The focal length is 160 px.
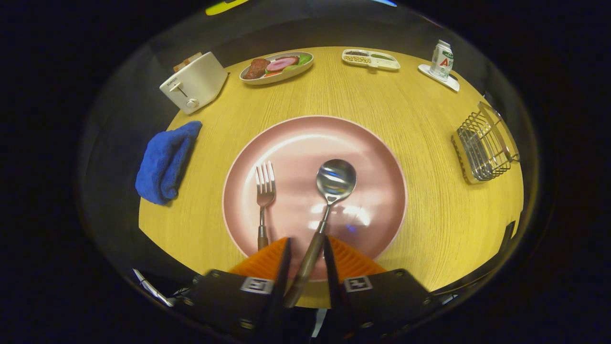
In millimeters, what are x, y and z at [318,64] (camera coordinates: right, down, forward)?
(21, -326, 289)

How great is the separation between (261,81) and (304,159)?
23.4 cm

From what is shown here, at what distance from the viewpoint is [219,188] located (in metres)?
0.203

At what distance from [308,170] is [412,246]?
164 millimetres

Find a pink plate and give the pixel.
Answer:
(377, 143)

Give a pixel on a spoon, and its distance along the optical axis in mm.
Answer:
(336, 179), 166 mm

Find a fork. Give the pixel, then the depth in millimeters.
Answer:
(265, 186), 179 millimeters

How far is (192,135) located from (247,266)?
29.2cm

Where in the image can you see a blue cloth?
(164, 160)

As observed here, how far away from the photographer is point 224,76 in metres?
0.312

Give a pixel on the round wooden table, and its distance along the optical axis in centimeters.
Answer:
[429, 224], 14.0 centimeters

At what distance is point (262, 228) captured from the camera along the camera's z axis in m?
0.156

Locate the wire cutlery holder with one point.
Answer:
(482,148)

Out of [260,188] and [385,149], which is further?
[260,188]

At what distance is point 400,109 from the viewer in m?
0.202

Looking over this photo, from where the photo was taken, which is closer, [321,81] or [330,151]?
[330,151]

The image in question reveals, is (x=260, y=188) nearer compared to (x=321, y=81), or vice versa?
(x=260, y=188)

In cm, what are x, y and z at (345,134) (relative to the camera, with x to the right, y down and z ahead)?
(4.2, -6.0, 17.6)

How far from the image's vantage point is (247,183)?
183 mm

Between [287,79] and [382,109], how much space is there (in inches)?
8.33

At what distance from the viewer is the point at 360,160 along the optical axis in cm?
17.0

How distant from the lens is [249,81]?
0.255 metres

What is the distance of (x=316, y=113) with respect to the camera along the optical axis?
0.723ft
